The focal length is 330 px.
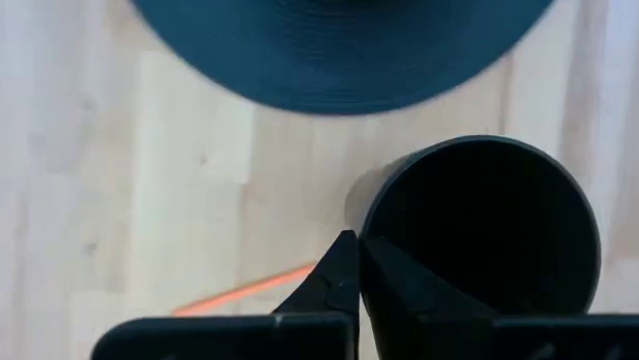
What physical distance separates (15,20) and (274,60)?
8.10 inches

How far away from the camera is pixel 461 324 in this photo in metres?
0.041

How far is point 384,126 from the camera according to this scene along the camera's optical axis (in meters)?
0.254

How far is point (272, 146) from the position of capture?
0.849 feet

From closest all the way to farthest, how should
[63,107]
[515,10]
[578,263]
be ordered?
[578,263] < [515,10] < [63,107]

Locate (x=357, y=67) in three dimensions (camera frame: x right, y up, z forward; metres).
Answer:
(0.028, 0.085, 0.252)

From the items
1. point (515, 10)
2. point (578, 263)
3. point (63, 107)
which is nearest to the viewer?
point (578, 263)

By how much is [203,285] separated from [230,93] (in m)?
0.152

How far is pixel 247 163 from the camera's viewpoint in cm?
26.0

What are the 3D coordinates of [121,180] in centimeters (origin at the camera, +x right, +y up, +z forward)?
(-15.7, 0.0, 26.5)

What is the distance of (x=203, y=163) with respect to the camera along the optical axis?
262 millimetres

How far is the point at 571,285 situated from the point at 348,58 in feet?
0.664

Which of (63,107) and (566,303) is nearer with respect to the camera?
(566,303)

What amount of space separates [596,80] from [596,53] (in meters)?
0.021

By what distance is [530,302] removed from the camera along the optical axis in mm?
116

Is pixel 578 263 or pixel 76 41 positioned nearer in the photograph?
pixel 578 263

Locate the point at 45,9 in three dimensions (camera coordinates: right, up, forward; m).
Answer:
(-0.213, 0.132, 0.264)

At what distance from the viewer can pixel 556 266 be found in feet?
0.363

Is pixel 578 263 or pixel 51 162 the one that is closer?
pixel 578 263

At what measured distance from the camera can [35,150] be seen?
10.53 inches

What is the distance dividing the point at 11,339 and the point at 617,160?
1.637ft

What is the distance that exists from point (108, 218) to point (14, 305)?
0.107m

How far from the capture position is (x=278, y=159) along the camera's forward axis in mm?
259
